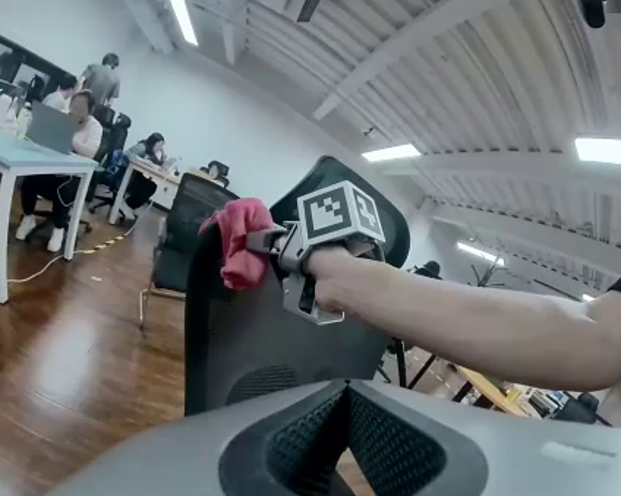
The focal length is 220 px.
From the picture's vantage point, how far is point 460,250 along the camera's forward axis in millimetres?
4285

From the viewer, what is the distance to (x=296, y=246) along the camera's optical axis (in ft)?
0.85

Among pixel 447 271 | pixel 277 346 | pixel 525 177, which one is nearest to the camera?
pixel 277 346

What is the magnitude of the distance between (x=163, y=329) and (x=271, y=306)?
1356mm

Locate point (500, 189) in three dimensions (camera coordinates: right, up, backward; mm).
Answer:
(2835, 998, -2654)

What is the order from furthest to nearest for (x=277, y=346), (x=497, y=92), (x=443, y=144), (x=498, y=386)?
(x=443, y=144) > (x=497, y=92) > (x=498, y=386) > (x=277, y=346)

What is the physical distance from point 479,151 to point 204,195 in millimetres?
3095

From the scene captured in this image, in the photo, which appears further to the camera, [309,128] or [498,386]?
[309,128]

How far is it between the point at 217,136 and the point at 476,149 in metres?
3.74

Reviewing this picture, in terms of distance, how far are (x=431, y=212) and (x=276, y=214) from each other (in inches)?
204.83

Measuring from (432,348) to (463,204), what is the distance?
4878 millimetres

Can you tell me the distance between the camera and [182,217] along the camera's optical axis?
139.2 cm

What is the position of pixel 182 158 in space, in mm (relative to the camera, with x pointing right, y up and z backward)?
(-2008, 1414, -3247)

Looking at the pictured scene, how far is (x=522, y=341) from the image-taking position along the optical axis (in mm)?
122

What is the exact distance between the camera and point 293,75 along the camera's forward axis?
318.1 cm

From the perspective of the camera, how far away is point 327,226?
0.775 ft

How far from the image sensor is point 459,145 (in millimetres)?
2493

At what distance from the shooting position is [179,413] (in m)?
0.83

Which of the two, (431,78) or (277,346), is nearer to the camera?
(277,346)

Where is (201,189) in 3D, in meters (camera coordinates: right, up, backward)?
(-0.748, 0.408, -1.477)

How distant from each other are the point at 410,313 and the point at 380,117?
11.890 feet

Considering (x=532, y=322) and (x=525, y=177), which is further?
(x=525, y=177)

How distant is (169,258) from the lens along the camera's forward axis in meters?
1.27
